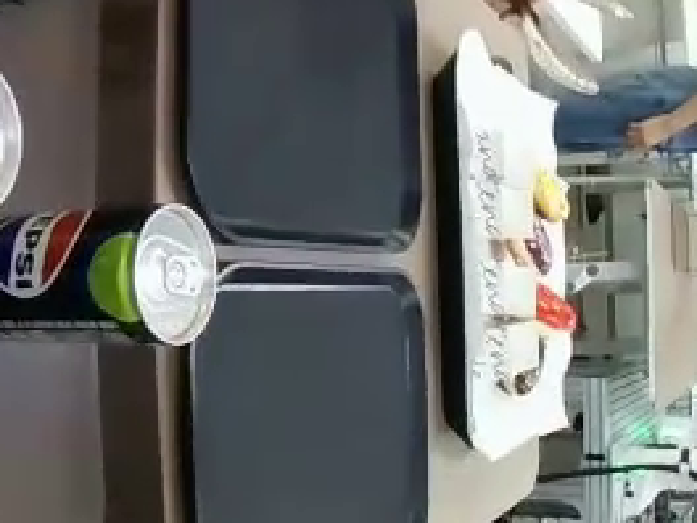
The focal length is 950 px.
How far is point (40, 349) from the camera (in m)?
0.421
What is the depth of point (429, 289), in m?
0.888
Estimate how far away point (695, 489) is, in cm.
278.3
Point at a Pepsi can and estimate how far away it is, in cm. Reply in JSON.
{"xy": [54, 273], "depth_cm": 32.6}
